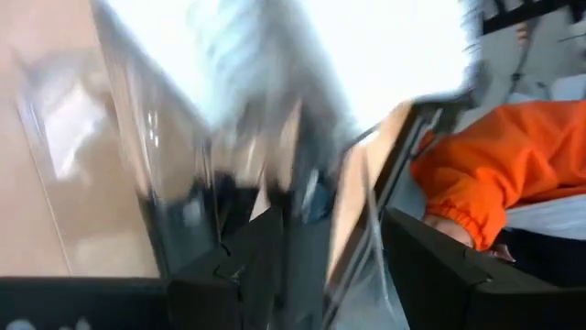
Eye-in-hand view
camera depth of the spot at pixel (x=25, y=27) = 16 cm
the spot at pixel (x=388, y=131) camera depth = 33 cm
nearer to lens (the spot at pixel (x=32, y=202) / the spot at pixel (x=410, y=122)) = the spot at pixel (x=32, y=202)
